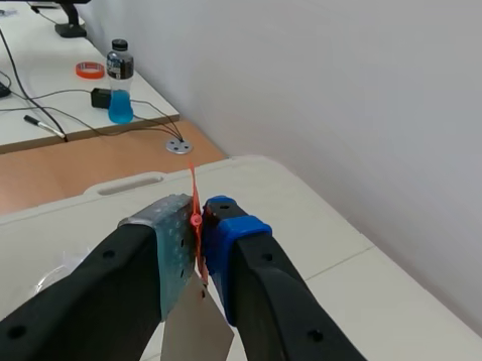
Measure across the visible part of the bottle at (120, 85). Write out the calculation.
Physical span ≈ 22.6 cm
Opposite edges: (120, 39), (120, 123)
Span in pixels = 123 - 39 = 84 px
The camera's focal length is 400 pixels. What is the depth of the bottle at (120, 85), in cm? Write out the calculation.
Depth = focal length * physical span / span in pixels = 400 * 22.6 / 84 = 107.6 cm
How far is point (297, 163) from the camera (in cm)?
88.0
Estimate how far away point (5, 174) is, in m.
0.889
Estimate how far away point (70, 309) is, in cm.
7.0
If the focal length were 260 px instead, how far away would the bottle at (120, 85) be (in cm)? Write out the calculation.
Depth = focal length * physical span / span in pixels = 260 * 22.6 / 84 = 70.0 cm
